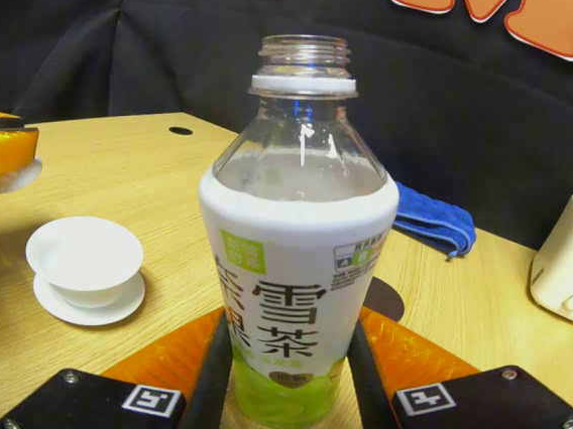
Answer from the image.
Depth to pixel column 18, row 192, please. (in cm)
About 30.9 cm.
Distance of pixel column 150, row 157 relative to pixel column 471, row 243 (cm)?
About 53.6 cm.
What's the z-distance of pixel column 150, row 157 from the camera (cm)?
About 50.7 cm.
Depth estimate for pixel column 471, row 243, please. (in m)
About 0.432 m.
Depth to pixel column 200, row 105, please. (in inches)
About 30.1 in.
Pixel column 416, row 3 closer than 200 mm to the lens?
Nope.
